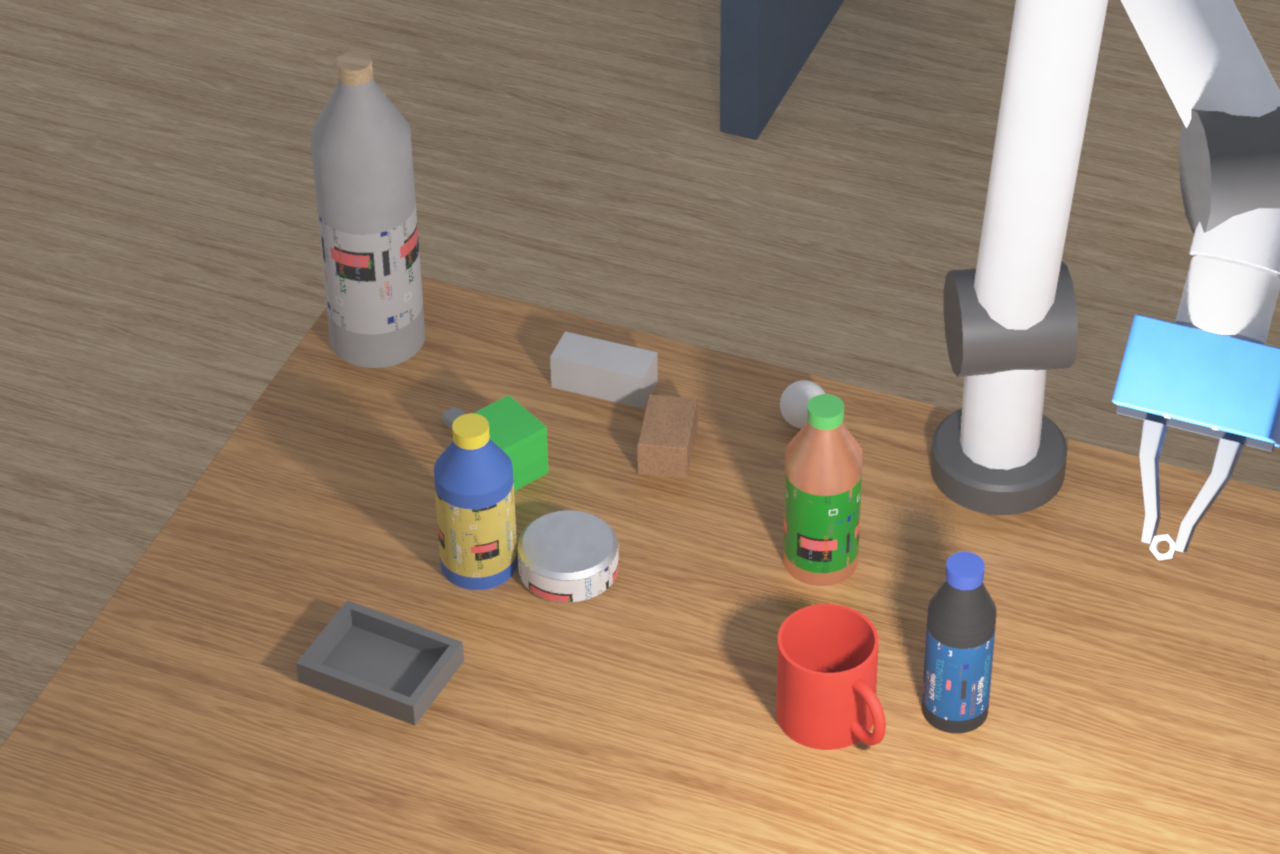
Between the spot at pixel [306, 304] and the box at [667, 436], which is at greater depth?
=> the spot at pixel [306, 304]
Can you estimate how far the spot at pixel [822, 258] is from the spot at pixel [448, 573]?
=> roughly 1.51 m
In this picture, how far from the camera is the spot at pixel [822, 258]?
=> roughly 4.23 m
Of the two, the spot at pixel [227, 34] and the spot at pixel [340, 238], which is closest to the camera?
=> the spot at pixel [340, 238]
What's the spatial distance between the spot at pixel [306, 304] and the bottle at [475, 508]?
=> roughly 1.47 m
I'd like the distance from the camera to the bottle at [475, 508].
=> roughly 2.75 m
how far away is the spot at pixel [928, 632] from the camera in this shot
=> roughly 2.63 m
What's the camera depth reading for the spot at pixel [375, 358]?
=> roughly 3.02 m
